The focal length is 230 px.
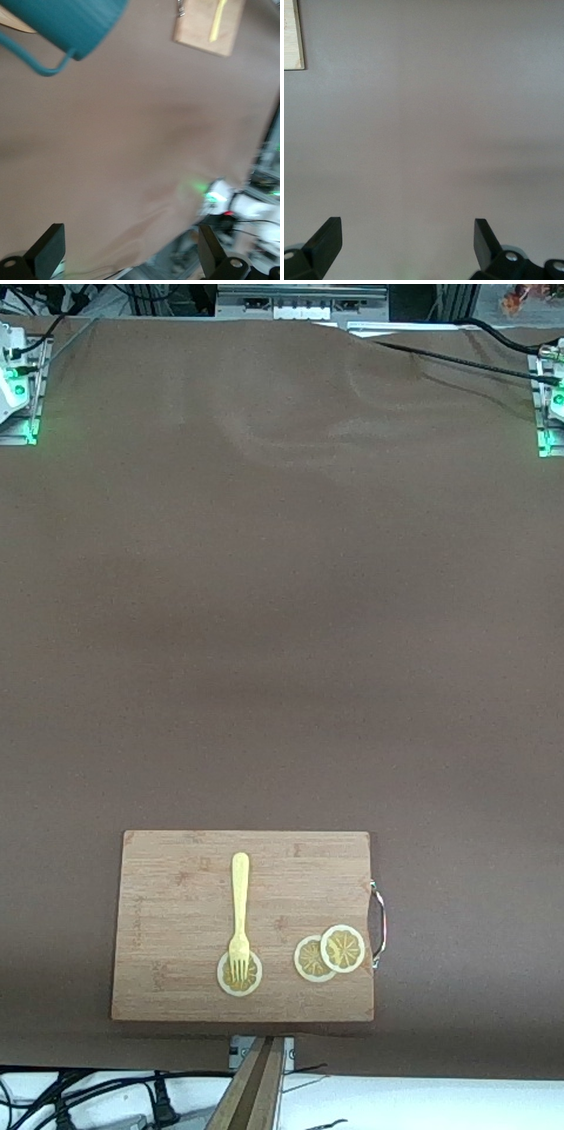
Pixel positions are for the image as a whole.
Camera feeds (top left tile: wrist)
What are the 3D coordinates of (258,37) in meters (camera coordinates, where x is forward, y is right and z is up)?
(1.016, 0.545, 0.473)

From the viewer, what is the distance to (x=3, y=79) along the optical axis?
1.224ft

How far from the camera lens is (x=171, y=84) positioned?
2.262ft

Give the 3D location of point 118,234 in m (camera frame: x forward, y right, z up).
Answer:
(0.779, -0.075, -0.328)

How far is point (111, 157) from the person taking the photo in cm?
61.8

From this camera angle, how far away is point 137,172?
72.5 centimetres

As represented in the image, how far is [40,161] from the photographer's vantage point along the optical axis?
1.552ft

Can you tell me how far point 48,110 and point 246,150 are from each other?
56.85 inches

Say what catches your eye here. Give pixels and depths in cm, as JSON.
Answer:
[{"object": "cup", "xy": [74, 24], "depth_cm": 17.8}]

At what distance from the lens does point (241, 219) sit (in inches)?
46.56

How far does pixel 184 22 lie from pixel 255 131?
1.164 m

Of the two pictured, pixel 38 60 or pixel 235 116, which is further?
pixel 235 116

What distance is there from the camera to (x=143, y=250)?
3.165 feet

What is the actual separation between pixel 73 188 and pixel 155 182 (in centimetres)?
34.7

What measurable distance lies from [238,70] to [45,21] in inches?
38.77

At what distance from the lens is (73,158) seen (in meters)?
0.530

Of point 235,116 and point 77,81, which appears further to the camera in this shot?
point 235,116

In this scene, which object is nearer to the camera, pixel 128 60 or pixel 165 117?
pixel 128 60
